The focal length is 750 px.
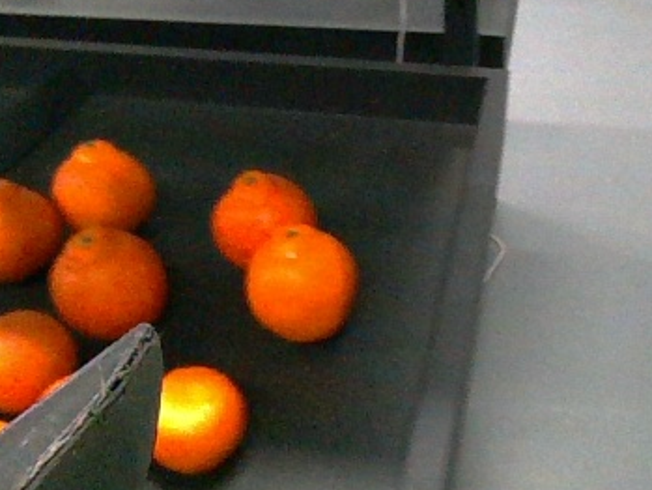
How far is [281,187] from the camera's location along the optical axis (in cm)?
70.4

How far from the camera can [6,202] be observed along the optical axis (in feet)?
2.417

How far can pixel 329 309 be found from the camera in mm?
617

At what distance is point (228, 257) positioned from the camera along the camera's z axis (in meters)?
0.722

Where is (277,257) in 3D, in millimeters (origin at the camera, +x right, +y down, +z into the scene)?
(-39, 9, 622)

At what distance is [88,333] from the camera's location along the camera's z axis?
25.89 inches

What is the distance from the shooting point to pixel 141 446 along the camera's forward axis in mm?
96

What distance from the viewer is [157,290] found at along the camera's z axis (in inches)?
26.64

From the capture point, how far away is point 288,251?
62.0 cm

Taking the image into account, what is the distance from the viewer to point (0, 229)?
0.719 metres
